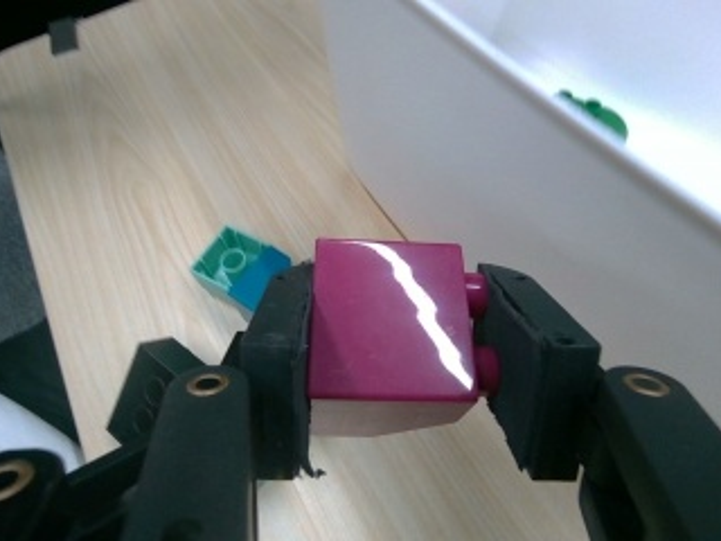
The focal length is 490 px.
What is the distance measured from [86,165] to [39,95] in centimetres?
9.3

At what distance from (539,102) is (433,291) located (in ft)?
0.17

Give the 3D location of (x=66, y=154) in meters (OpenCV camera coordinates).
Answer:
(-0.197, -0.078, 0.323)

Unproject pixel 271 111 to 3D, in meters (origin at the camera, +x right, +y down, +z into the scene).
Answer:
(-0.060, -0.107, 0.329)

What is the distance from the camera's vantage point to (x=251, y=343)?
7.1 centimetres

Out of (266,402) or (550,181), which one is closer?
(266,402)

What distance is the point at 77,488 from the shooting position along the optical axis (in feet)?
0.20

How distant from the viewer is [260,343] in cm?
7.1

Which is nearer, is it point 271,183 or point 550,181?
point 550,181

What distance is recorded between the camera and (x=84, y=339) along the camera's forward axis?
253mm

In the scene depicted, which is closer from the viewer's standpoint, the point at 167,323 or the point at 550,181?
the point at 550,181

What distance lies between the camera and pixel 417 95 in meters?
0.16

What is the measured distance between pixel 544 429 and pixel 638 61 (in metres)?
0.28

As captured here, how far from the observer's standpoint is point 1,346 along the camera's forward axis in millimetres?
353

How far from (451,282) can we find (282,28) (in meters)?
0.35

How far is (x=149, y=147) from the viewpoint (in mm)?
321

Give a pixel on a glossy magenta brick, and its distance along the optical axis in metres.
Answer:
(388, 332), 0.087 metres

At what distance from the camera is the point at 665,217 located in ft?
0.32
